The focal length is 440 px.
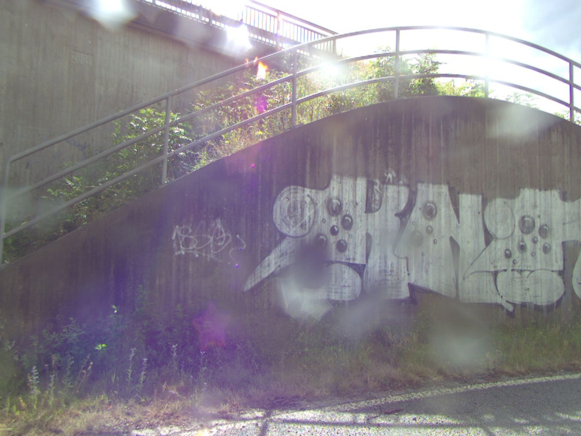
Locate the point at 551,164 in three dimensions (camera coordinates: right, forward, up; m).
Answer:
(4.55, 8.34, 0.89)

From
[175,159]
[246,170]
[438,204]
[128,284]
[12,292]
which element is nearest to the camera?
[12,292]

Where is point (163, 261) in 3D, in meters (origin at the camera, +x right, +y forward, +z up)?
(-1.62, 5.47, -0.53)

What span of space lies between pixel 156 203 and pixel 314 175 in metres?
2.41

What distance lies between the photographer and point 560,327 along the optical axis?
733cm

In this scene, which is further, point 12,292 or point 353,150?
point 353,150

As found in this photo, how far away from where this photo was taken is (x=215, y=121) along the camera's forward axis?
8.65 meters

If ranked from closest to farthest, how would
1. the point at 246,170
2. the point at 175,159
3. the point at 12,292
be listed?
the point at 12,292 < the point at 246,170 < the point at 175,159

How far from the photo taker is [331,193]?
6.71 m

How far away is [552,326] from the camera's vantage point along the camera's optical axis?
745 centimetres

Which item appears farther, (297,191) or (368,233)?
(368,233)

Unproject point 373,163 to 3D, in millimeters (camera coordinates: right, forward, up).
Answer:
(1272, 7063, 822)

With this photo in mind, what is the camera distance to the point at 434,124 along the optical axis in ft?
25.0

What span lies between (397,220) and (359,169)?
3.30ft

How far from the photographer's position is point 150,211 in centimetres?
545

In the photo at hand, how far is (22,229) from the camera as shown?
18.3 feet

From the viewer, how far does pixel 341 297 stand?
6.75 metres

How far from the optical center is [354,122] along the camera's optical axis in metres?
7.00

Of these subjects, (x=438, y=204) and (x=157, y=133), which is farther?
(x=438, y=204)

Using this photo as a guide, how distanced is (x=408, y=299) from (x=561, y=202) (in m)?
3.45

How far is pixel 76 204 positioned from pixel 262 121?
309 centimetres

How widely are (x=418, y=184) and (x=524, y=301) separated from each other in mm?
2695

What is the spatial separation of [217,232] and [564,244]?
6.25 meters
